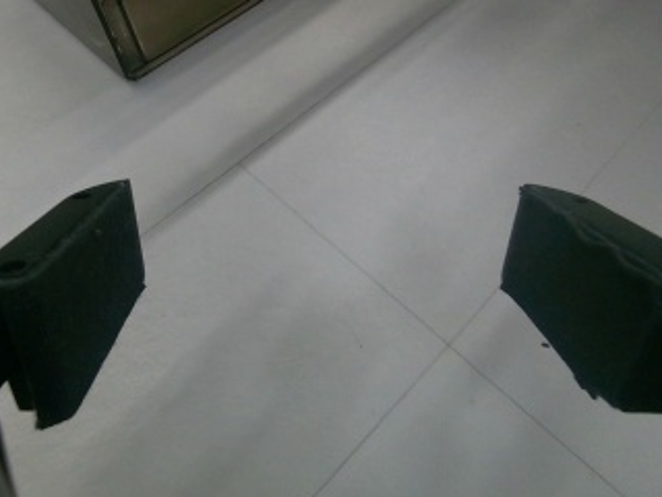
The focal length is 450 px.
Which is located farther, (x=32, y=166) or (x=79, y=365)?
(x=32, y=166)

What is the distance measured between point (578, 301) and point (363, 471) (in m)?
0.072

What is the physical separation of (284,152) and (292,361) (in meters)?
0.076

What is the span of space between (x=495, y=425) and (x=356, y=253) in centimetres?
6.2

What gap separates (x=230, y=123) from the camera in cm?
16.7

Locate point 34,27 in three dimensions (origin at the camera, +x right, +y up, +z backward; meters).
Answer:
(-0.133, 0.099, -0.189)

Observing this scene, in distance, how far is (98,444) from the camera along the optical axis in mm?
114

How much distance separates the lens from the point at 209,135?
0.164m

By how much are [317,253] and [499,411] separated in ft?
0.223

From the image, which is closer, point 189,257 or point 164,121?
point 189,257

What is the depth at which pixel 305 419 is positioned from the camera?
12.1 centimetres

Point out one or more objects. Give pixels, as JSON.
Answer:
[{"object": "box", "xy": [156, 21]}]

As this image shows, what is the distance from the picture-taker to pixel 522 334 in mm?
135

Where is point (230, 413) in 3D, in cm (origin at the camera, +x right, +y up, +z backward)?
(-2.7, -4.5, -12.0)

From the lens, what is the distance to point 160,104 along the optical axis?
0.170 m

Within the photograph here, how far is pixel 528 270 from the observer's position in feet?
0.273

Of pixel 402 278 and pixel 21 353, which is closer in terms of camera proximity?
pixel 21 353

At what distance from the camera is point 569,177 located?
6.35 inches
